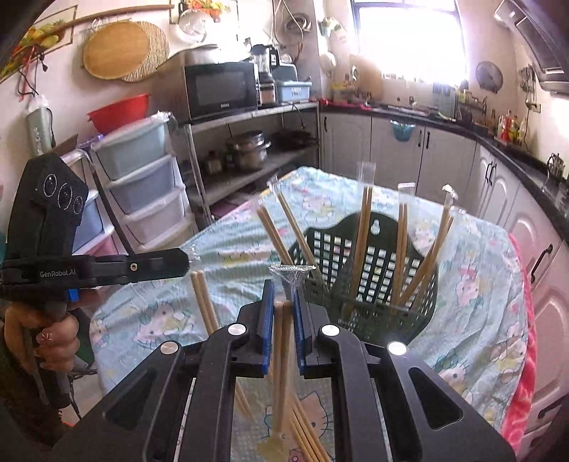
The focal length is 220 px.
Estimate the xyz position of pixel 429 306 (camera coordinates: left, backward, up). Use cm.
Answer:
(-15.1, -17.8, -7.5)

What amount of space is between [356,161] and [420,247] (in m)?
1.409

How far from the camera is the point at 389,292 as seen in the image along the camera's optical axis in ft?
0.863

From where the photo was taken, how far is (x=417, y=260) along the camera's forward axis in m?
0.221

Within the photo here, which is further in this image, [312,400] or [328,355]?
[312,400]

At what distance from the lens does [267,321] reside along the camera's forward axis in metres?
0.087

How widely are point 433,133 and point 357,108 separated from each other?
595mm

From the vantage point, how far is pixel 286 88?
4.031 feet

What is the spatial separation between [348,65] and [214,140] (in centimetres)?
149.5

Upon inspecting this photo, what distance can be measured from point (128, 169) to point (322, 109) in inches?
57.59

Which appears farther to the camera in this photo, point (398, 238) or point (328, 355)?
point (398, 238)

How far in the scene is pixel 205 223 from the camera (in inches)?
41.58

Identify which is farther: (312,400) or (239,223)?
(239,223)

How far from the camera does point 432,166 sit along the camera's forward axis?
1.257m

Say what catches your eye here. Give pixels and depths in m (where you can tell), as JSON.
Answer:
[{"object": "cartoon-print tablecloth", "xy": [480, 270]}, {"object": "metal shelf rack", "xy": [254, 174], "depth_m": 1.196}, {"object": "dark green lattice basket", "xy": [377, 281], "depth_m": 0.266}, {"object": "pink cloth", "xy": [529, 374]}]

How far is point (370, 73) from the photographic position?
1484mm

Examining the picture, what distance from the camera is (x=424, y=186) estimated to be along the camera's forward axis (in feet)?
4.520

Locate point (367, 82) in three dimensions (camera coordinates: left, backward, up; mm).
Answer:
(-786, -1540, 1398)
